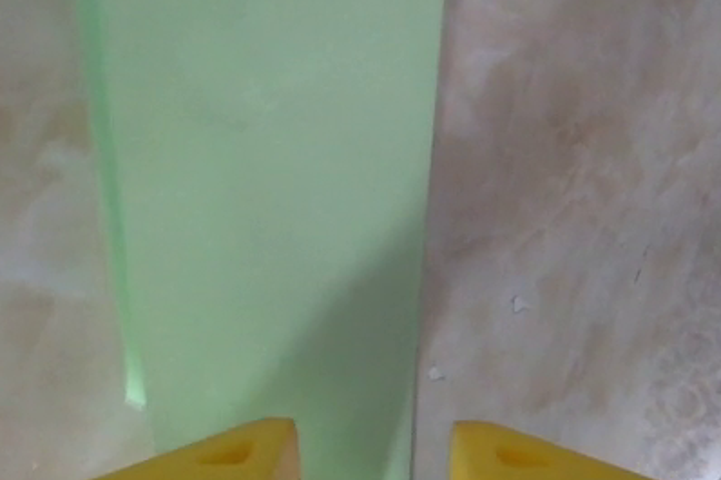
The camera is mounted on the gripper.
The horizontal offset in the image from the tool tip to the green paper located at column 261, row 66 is 2.6 cm to the left.
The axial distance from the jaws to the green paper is 8.8 cm.
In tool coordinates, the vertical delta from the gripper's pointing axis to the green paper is 2.7 cm up.
